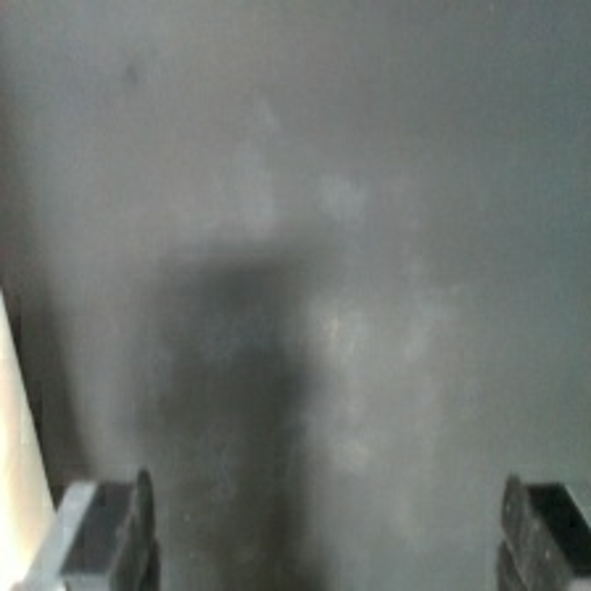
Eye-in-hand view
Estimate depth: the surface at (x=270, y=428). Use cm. 17.2 centimeters
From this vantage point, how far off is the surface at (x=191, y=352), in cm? 15.8 centimeters
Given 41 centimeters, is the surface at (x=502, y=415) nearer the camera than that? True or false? true
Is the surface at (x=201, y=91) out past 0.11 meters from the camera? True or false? true
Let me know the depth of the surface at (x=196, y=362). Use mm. 160 millimeters
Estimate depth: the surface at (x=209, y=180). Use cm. 14.2 centimeters
